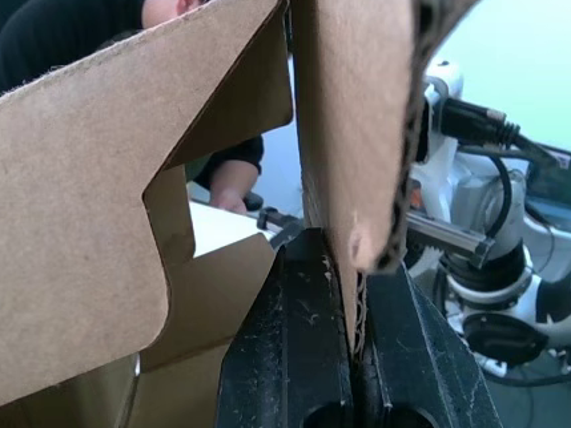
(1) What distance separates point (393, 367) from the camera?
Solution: 6.2 cm
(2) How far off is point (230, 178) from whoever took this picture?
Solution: 102.3 cm
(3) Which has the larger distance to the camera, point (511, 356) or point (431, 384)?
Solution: point (511, 356)
